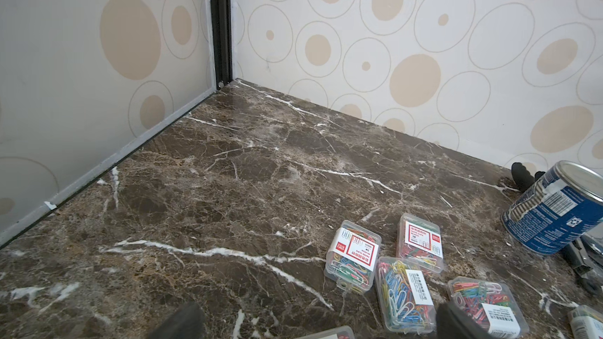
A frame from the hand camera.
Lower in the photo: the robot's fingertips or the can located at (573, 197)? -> the robot's fingertips
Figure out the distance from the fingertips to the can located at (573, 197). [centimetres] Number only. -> 40.8
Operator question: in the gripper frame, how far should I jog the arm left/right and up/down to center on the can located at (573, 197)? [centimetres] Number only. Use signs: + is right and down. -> [34.3, 7.0]
